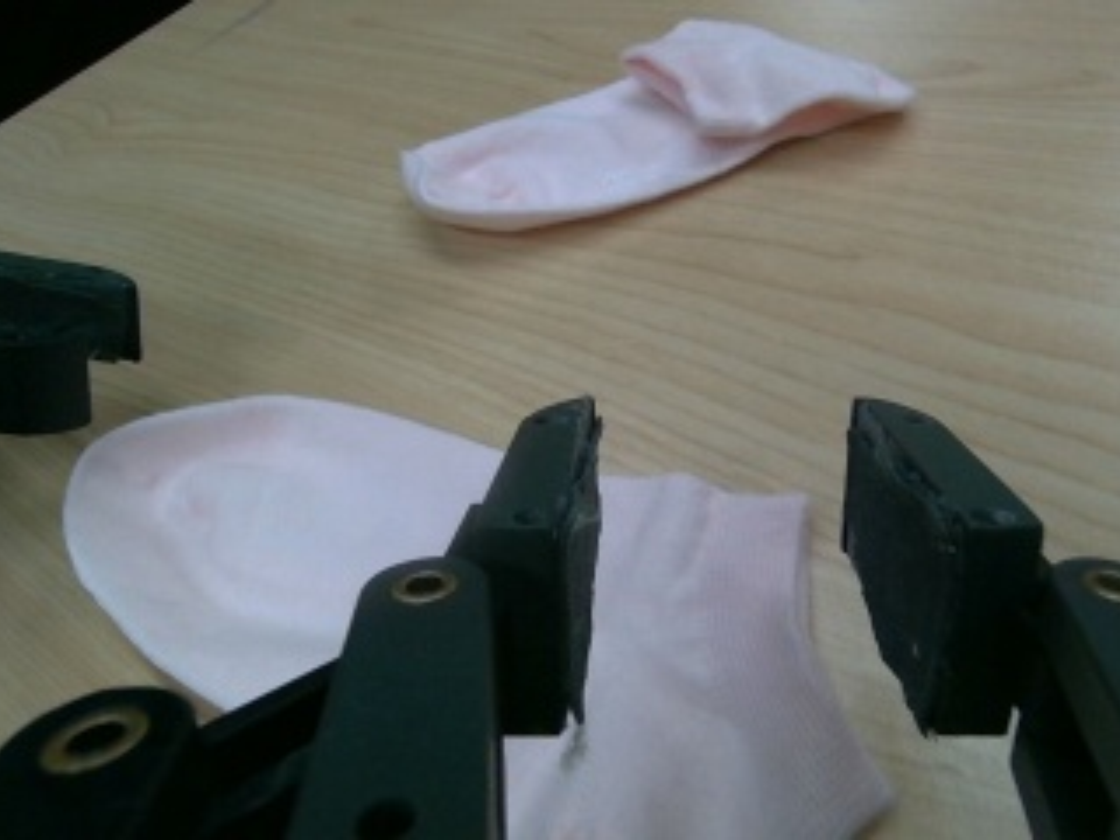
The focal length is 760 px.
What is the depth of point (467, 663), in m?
0.060
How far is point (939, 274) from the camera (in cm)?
18.9
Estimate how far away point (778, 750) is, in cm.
13.0
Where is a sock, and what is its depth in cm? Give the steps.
Pixel: (729, 89)
Edge pixels: (417, 202), (828, 52)
Size in the image = sqrt((828 - 417)**2 + (202 - 52)**2) = 438 px
Physical size ~ 13.2 cm
Depth = focal length * physical size / size in the image = 760 * 13.2 / 438 = 22.9 cm
